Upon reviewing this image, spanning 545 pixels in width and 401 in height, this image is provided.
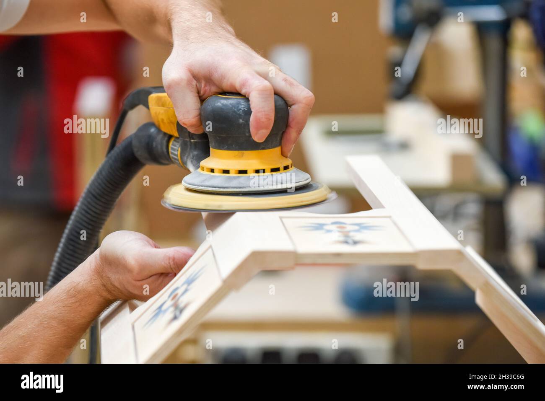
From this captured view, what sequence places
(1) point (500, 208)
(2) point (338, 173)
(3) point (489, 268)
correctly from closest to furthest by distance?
(3) point (489, 268) < (2) point (338, 173) < (1) point (500, 208)

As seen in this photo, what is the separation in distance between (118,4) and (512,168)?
207 centimetres

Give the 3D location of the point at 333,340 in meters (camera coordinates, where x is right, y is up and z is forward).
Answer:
(0.22, -0.49, 2.29)

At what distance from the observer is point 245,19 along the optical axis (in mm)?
2824

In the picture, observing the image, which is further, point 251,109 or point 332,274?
point 332,274

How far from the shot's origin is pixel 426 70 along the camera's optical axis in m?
2.82

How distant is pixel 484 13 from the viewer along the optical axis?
2.32 metres

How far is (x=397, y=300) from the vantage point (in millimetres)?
2443

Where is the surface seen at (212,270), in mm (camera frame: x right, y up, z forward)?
(-54, -64, 589)

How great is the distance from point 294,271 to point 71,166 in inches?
49.0

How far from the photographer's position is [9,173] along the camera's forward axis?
10.5 feet

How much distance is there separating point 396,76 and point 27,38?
5.65 ft

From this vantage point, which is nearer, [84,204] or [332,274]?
[84,204]

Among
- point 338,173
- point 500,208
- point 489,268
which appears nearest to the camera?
point 489,268

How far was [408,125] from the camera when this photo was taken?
2.54 meters

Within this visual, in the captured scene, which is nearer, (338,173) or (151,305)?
(151,305)

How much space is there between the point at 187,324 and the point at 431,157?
5.49 ft

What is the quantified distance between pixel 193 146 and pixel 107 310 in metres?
0.21

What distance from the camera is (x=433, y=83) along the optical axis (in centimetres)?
287

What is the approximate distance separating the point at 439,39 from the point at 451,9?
0.55 meters

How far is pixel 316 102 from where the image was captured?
9.50ft

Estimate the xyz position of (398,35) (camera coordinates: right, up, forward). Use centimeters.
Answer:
(51, 66, 260)

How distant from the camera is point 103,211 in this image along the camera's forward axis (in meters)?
0.91
